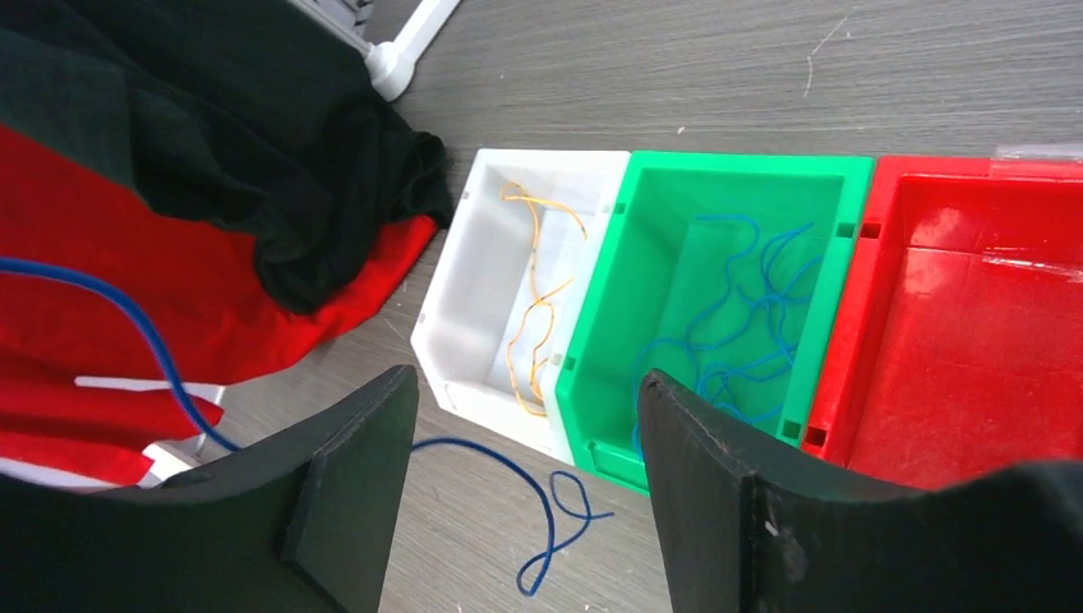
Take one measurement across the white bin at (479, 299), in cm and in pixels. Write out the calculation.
Physical size ≈ 18.2 cm
Edge pixels: (486, 426), (538, 151)
Size in pixels = sqrt((538 - 486)^2 + (426 - 151)^2) = 280 px
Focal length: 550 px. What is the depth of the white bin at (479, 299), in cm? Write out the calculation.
Distance = focal length * physical size / size in pixels = 550 * 18.2 / 280 = 35.8 cm
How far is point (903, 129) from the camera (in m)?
0.31
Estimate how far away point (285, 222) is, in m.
0.40
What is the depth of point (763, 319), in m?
0.32
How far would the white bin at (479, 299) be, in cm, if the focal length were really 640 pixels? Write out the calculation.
Distance = focal length * physical size / size in pixels = 640 * 18.2 / 280 = 41.6 cm
